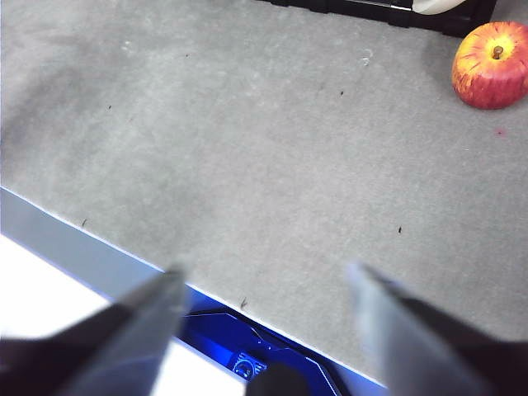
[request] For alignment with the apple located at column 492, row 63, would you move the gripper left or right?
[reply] Right for the apple located at column 492, row 63.
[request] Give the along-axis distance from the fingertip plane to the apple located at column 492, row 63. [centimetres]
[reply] 23.7 centimetres.
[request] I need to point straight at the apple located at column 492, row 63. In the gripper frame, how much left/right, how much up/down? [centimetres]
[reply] Go 19.8 centimetres to the right and 6.3 centimetres up.
